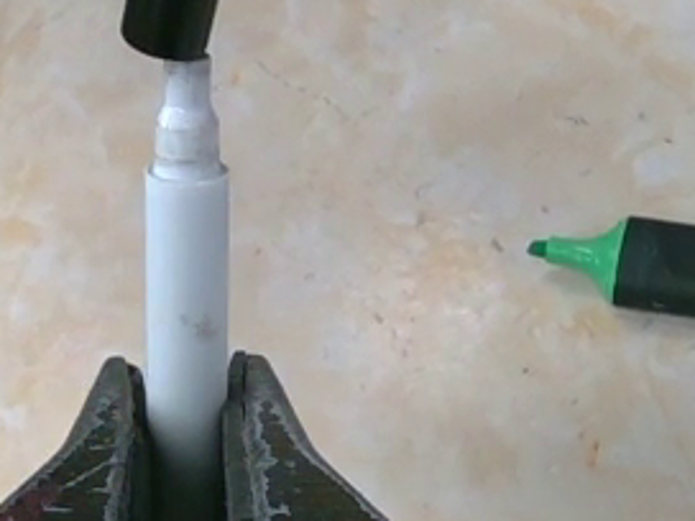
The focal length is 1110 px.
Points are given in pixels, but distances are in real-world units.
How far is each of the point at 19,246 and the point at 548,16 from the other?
20.6 centimetres

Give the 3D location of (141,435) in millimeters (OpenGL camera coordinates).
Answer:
(-21, -18, -110)

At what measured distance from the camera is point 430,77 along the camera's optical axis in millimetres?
385

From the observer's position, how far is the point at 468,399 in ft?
1.069

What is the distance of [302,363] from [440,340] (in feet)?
0.143

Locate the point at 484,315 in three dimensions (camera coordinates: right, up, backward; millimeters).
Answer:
(39, -16, -337)

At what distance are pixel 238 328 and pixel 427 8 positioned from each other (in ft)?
0.444

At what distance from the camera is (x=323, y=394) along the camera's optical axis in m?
0.340

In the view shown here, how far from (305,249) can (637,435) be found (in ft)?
0.395

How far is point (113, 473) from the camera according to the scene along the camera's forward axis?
99 millimetres

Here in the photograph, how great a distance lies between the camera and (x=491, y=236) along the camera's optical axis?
349mm

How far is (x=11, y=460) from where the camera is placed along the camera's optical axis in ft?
1.181

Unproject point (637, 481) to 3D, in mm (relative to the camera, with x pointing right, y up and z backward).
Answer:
(75, -58, -302)

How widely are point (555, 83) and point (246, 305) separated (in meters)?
0.124

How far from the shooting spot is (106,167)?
1.343 ft

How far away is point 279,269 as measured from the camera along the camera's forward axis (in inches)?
14.40

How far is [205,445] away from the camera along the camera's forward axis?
4.80 inches
